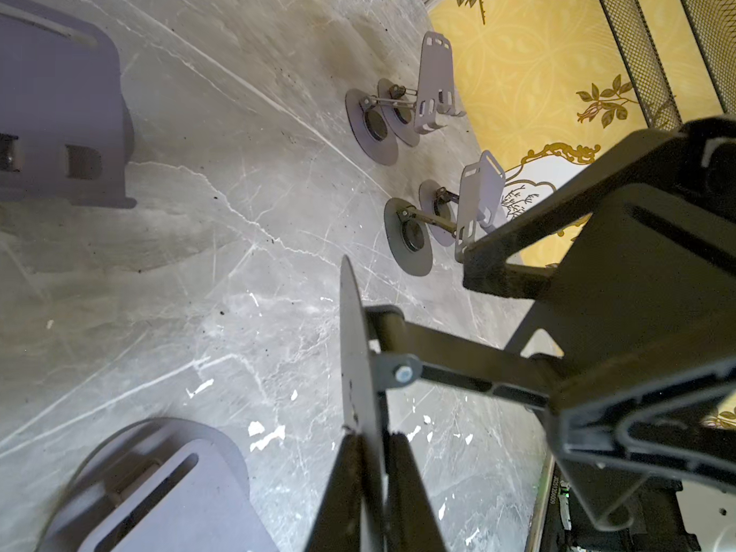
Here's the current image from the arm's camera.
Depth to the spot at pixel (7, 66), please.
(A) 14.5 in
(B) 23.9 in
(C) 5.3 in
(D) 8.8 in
C
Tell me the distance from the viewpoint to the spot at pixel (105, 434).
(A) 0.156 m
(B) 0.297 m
A
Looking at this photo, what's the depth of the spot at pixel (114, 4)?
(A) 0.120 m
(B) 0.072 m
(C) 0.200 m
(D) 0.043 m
C
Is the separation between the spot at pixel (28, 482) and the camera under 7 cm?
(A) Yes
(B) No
B
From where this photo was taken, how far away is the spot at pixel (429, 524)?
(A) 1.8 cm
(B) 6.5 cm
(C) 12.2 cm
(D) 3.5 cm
B
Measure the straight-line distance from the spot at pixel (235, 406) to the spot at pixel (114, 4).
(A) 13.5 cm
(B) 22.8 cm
B
